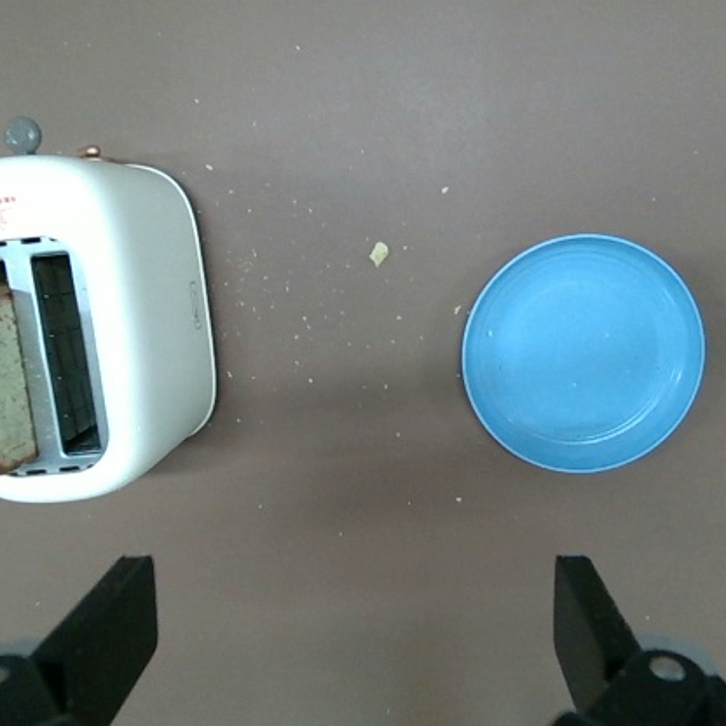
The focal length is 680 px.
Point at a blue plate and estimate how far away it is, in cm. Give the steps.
Pixel: (582, 334)
Edges: (463, 353), (704, 353)
Size in pixels = 704 - 463 = 241 px
Real size ≈ 19.7 cm
Distance = focal length × real size / size in pixels = 680 × 19.7 / 241 = 55.6 cm
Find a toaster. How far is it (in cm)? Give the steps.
Pixel: (89, 236)
Edges: (46, 156), (94, 495)
Size in pixels = √((94 - 46)² + (495 - 156)²) = 342 px
Real size ≈ 21.3 cm
Distance = focal length × real size / size in pixels = 680 × 21.3 / 342 = 42.4 cm
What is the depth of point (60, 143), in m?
0.559
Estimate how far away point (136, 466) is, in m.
0.436
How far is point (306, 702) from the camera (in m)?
0.624
